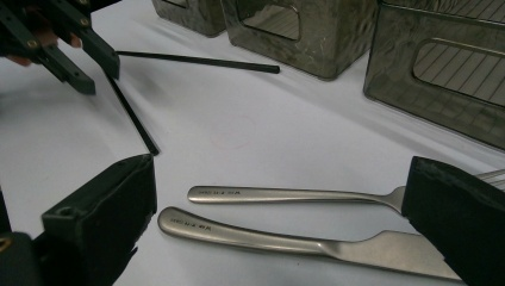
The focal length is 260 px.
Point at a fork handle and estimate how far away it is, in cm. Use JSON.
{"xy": [203, 193], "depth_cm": 17.9}
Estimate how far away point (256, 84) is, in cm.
25.7
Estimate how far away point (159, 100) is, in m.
0.266
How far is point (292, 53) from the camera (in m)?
0.250
